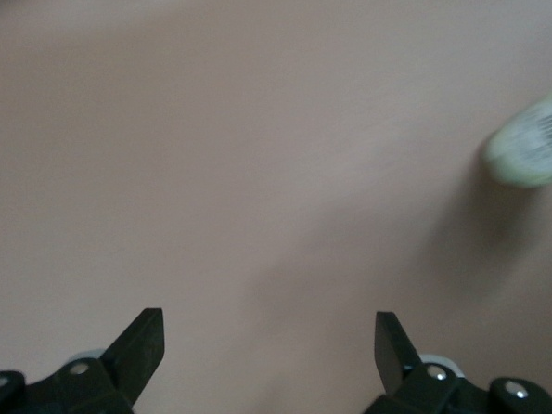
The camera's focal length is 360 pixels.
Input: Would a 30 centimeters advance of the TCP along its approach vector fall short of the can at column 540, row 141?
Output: nope
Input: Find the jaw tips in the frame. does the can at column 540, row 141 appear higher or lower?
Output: higher
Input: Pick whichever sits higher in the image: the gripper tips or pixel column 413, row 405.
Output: the gripper tips
